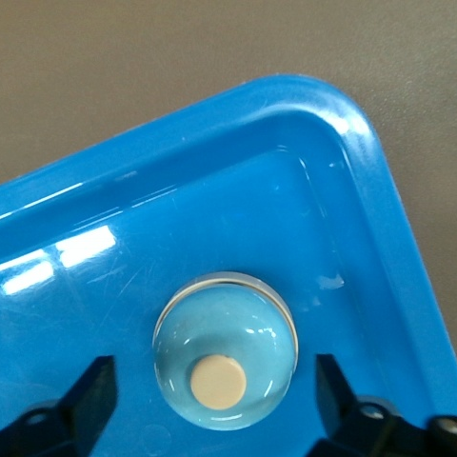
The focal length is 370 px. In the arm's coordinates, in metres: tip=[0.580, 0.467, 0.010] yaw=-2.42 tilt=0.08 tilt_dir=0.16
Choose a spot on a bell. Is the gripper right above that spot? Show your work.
Bell: at (226, 367)
Where the gripper would land: (215, 364)
Gap right in the picture ≈ 0.008 m
Gap up in the picture ≈ 0.013 m
Picture right, in the arm's axes = (cos(yaw), sin(yaw)) = (cos(-2.42), sin(-2.42)) = (-0.751, -0.661)
Picture up, in the arm's axes = (-sin(yaw), cos(yaw)) = (0.661, -0.751)
Move = gap right · picture right + gap up · picture up = 0.008 · (-0.751, -0.661) + 0.013 · (0.661, -0.751) = (0.003, -0.015) m
Goal = tip + move = (0.580, 0.467) + (0.003, -0.015) = (0.583, 0.452) m
Length of the move = √(0.003² + (-0.015)²) = 0.015 m
Lined up (within 0.02 m)? 0.015 < 0.02, so yes
